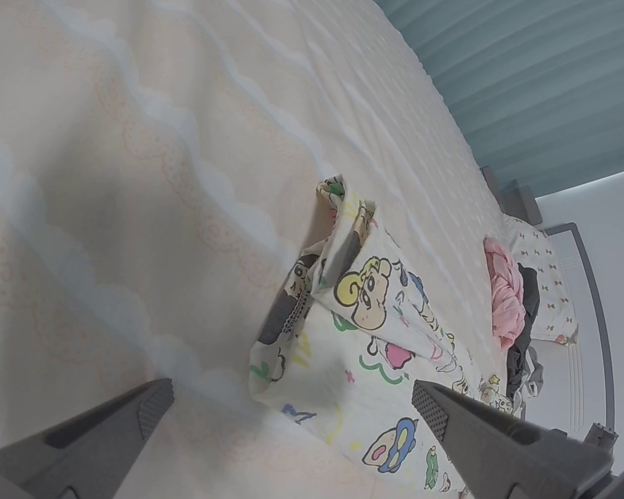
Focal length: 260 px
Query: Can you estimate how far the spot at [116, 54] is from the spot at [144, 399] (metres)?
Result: 0.156 m
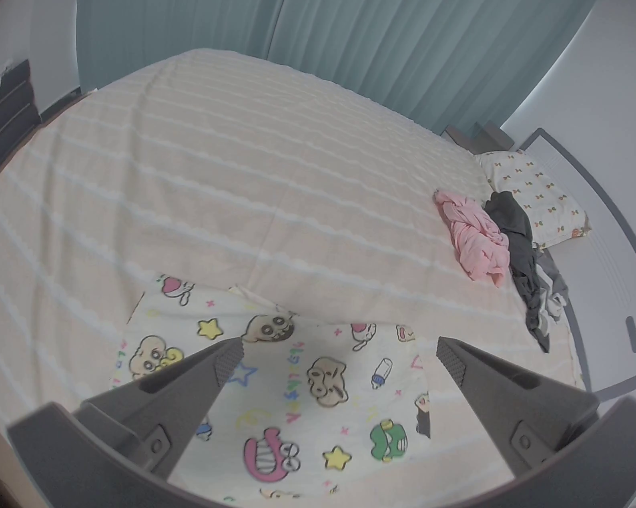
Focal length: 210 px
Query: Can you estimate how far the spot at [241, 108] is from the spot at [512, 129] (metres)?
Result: 1.756 m
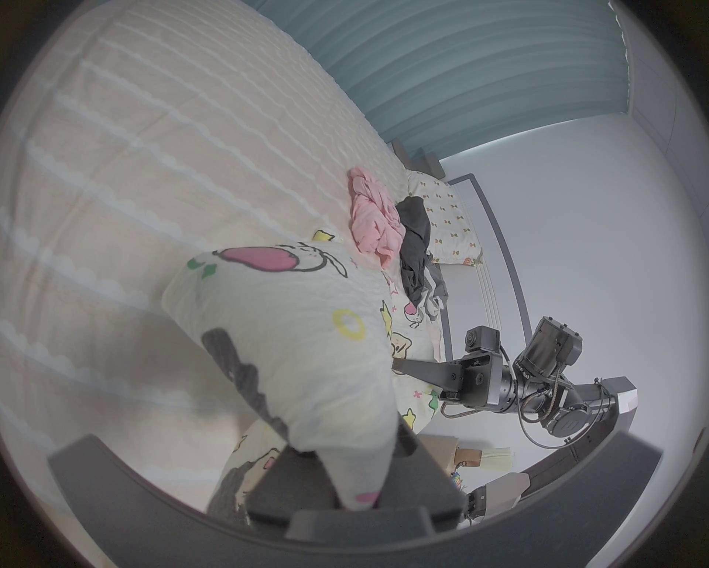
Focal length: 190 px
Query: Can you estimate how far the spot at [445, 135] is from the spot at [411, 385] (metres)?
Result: 1.838 m
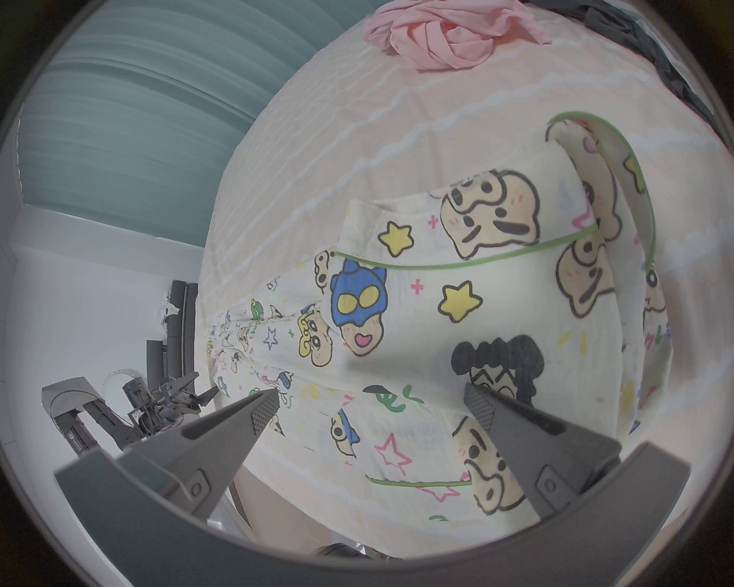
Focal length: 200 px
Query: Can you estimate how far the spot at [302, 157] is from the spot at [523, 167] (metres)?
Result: 0.302 m
